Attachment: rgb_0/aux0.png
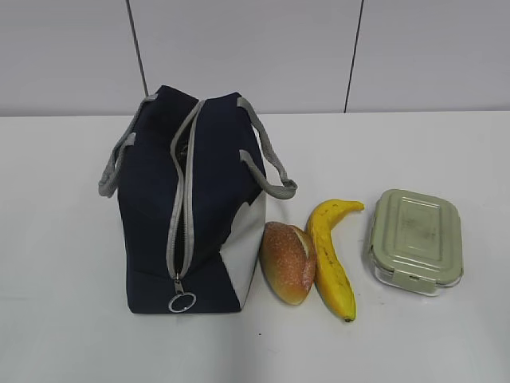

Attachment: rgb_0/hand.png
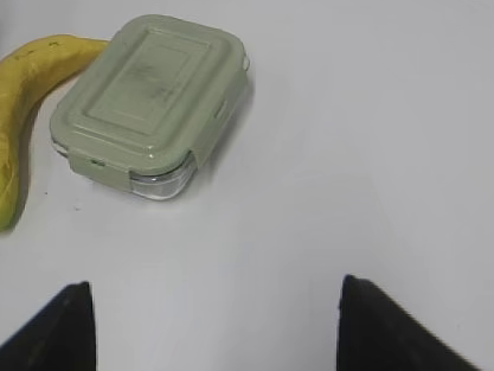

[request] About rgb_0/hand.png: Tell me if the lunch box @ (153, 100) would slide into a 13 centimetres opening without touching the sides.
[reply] yep
